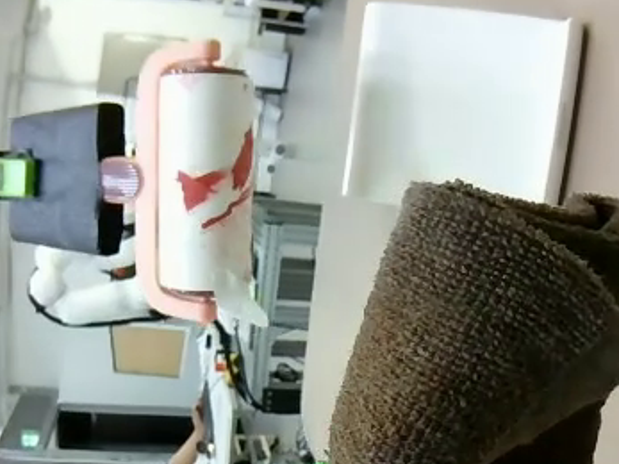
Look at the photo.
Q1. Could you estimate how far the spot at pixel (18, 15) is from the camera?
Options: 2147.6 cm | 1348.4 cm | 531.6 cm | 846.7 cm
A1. 531.6 cm

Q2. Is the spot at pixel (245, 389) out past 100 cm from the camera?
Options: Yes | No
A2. Yes

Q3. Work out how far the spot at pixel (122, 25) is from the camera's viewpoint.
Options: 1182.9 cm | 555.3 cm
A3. 555.3 cm

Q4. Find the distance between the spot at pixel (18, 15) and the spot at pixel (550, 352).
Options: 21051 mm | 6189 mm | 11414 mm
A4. 6189 mm

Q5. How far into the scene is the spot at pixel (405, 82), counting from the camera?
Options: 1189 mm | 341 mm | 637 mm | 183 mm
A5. 341 mm

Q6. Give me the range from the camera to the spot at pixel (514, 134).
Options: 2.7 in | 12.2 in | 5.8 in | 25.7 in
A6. 12.2 in

